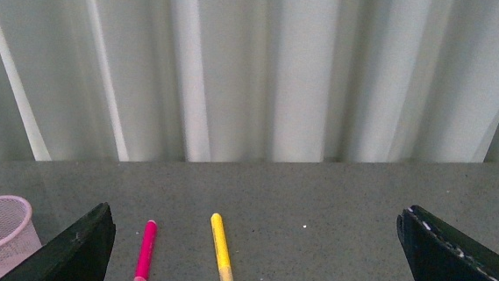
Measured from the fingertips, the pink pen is 39 cm away.
